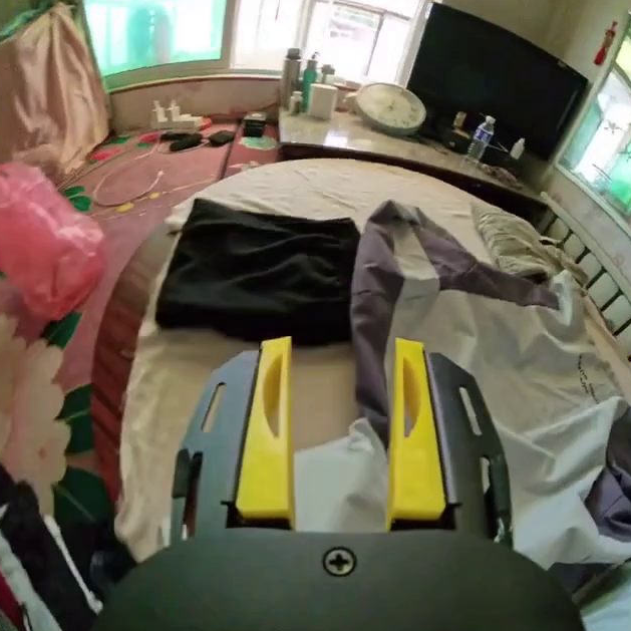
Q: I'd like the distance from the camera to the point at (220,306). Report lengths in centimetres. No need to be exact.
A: The point at (220,306) sits about 36 centimetres away.
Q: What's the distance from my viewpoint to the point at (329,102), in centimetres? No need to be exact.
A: 104 centimetres from the camera.
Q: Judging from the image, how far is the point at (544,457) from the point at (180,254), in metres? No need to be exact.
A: roughly 0.64 metres
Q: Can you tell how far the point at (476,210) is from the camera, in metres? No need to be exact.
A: Approximately 0.68 metres.
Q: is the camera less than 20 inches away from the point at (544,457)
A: Yes
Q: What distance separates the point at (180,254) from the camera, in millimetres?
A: I'd estimate 415 millimetres.
